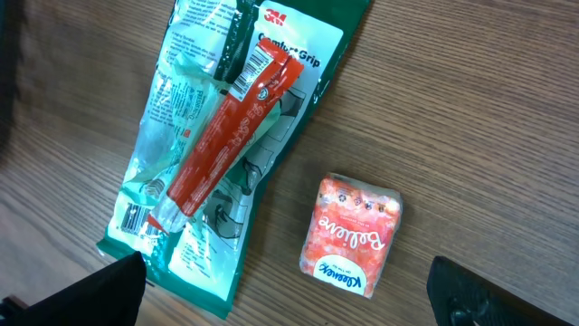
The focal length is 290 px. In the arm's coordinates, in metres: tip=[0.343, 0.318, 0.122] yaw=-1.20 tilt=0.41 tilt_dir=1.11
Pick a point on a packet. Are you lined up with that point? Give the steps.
Packet: at (356, 214)
Spot straight below the gripper: (331, 196)
Offset right in the image: about 0.017 m
Offset up in the image: about -0.011 m
Image right, in the arm's axes = (cos(yaw), sin(yaw)) = (cos(-1.20), sin(-1.20)) = (0.362, -0.932)
Image up, in the arm's axes = (-sin(yaw), cos(yaw)) = (0.932, 0.362)
Move = offset right * image right + offset up * image up = 0.017 * (0.362, -0.932) + (-0.011) * (0.932, 0.362) = (-0.004, -0.020) m
Goal = tip + move = (0.343, 0.318) + (-0.004, -0.020) = (0.339, 0.298) m
Length of the move = sqrt((-0.004)^2 + (-0.020)^2) = 0.02040 m
Lined up (within 0.02 m)? 0.02040 >= 0.02, so no
